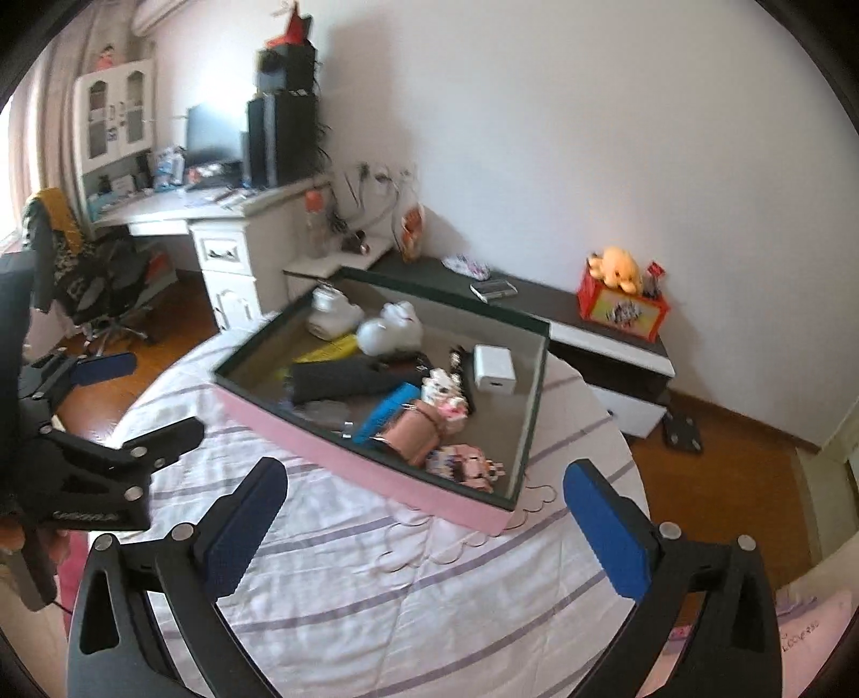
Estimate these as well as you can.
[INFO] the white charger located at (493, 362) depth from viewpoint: 350 millimetres
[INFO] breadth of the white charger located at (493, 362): 43 millimetres
